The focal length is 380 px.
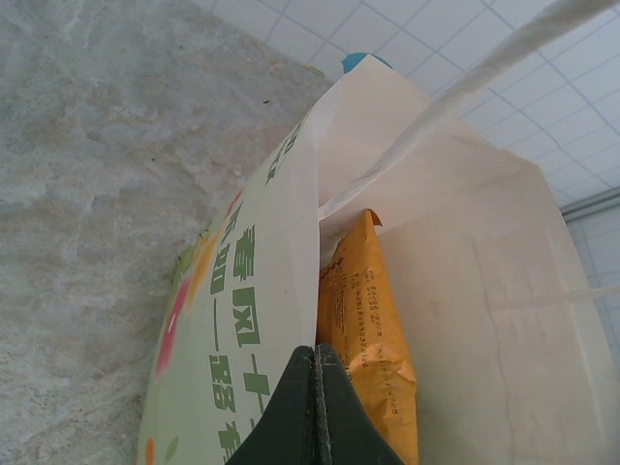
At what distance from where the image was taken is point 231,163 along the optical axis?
41.3 centimetres

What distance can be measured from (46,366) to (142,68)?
0.29 m

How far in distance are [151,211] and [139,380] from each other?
14.5 centimetres

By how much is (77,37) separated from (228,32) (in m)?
0.18

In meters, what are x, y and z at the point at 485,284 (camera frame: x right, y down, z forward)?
(0.111, 0.031, 0.236)

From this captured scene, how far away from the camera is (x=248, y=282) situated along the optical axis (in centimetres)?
12.9

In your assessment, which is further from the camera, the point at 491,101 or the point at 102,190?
the point at 491,101

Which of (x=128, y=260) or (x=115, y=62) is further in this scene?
(x=115, y=62)

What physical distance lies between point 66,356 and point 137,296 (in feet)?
0.21

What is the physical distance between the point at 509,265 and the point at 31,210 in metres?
0.35

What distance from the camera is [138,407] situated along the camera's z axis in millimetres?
290

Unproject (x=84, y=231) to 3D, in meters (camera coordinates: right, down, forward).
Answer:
(-0.185, -0.003, 0.311)

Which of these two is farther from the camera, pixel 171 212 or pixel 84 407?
pixel 171 212

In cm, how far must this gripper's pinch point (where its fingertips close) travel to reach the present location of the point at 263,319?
2.7

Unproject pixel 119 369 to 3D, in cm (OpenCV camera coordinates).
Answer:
(-14.7, 10.5, 29.3)

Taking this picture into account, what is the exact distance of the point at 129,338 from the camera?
0.30 meters

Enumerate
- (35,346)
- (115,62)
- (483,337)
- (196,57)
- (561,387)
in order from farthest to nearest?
1. (196,57)
2. (115,62)
3. (35,346)
4. (483,337)
5. (561,387)

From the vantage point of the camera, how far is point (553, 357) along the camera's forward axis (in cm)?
20.2

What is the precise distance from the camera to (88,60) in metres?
0.36

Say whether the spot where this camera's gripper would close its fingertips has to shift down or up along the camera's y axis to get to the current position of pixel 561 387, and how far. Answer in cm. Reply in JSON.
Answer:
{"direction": "down", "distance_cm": 4.7}

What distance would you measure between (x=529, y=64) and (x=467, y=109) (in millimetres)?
109

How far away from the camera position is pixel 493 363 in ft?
0.74

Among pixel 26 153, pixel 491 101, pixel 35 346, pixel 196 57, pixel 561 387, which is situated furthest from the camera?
pixel 491 101

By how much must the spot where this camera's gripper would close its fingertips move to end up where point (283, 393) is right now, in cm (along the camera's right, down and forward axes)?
(-0.6, -0.4, -2.7)

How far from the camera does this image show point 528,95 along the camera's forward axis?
594mm

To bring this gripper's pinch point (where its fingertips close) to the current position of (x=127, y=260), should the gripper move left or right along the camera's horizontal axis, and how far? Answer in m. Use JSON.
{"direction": "left", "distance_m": 0.156}

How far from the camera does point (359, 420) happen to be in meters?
0.06
